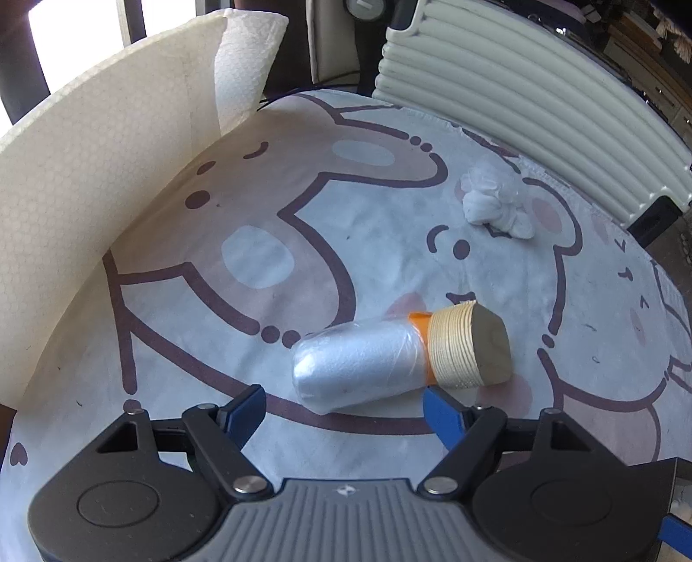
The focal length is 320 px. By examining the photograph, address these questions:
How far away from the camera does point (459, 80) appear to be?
29.2cm

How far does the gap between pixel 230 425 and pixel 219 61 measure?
33.9 cm

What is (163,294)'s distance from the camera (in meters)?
0.216

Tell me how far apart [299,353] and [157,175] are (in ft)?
0.784

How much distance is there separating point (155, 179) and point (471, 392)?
333 millimetres

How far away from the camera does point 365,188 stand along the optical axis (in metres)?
0.279

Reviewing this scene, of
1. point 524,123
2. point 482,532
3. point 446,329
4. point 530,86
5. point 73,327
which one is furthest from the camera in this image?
point 524,123

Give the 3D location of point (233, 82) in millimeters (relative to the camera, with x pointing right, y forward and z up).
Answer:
(-125, 274, 260)

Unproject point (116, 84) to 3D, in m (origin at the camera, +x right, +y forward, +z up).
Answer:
(-0.172, 0.148, 0.175)

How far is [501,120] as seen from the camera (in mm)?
314

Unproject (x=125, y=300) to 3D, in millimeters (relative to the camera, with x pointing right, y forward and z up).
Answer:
(-173, 212, 12)

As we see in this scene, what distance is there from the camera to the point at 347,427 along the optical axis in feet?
0.622

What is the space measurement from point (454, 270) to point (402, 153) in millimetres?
151

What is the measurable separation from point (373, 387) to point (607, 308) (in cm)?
28.3

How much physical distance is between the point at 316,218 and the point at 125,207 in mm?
181

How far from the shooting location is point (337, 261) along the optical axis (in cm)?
24.0

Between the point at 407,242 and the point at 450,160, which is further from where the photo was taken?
the point at 450,160

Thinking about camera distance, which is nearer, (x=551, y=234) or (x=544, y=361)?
(x=544, y=361)

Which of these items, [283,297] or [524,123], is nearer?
[283,297]

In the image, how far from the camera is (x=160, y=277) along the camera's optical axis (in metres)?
0.223

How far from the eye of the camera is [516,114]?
296 millimetres

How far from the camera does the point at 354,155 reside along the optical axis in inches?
11.79

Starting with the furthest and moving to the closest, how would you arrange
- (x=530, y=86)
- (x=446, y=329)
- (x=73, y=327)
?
(x=530, y=86) > (x=73, y=327) > (x=446, y=329)
